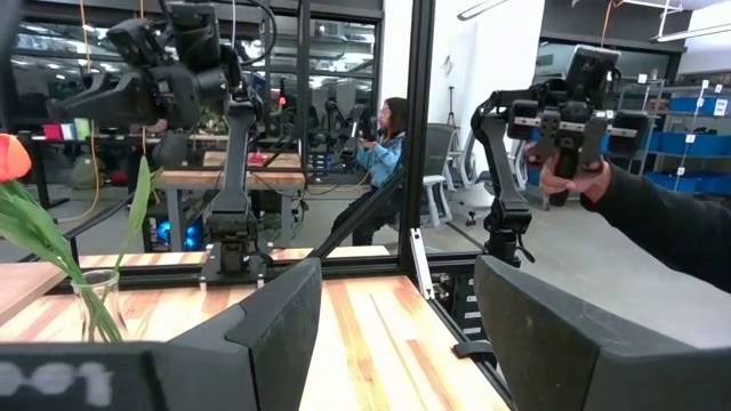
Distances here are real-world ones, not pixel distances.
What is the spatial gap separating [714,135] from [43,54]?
8005 millimetres

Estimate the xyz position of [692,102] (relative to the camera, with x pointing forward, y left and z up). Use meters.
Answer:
(4.906, -4.357, 1.433)

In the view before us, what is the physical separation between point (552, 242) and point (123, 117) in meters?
3.914

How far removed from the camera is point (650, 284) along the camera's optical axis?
2837mm

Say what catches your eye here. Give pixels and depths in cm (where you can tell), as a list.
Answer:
- dark sleeve [657, 224]: 51.7 cm
- seated person [386, 135]

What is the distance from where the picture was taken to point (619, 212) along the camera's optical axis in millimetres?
527

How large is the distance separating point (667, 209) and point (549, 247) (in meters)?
3.354

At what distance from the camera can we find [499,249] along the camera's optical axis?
868 mm

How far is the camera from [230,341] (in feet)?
0.197

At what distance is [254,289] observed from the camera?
712mm

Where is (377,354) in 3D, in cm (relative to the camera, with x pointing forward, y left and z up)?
(54.2, -1.4, -21.4)

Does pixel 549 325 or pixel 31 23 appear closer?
pixel 549 325

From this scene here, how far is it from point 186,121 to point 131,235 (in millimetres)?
151

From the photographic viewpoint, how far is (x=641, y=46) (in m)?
4.958

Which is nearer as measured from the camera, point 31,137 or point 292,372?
point 292,372

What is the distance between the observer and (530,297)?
7.7cm

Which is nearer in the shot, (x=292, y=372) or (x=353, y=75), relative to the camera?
(x=292, y=372)

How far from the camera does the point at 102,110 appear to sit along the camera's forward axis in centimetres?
39.7
